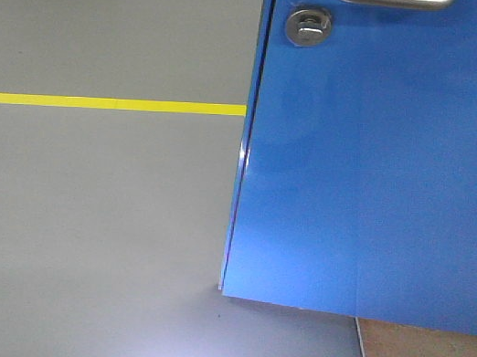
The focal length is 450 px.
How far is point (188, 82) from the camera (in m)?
1.837
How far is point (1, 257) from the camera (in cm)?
136.3
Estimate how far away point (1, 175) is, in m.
1.568
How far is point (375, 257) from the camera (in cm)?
94.3
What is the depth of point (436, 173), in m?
0.711
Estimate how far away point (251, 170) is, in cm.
78.4
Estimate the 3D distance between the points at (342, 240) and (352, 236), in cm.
2.8
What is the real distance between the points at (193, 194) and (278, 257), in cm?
51.9
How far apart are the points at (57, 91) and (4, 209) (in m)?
0.544
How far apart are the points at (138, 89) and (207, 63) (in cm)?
32.3
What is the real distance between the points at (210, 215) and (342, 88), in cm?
90.4
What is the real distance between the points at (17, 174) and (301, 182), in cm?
110.8
